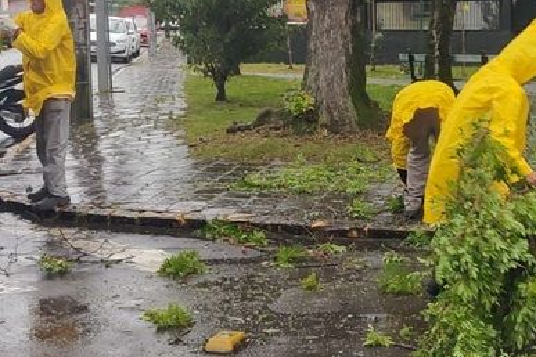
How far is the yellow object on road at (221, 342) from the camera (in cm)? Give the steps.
Endpoints: (204, 342), (245, 342)
Real size ≈ 21.3 cm
Size in the image = 245 - 204 = 41 px
Focal length ≈ 1050 px
Distance = focal length × real size / size in the image = 1050 × 21.3 / 41 = 545.5 cm
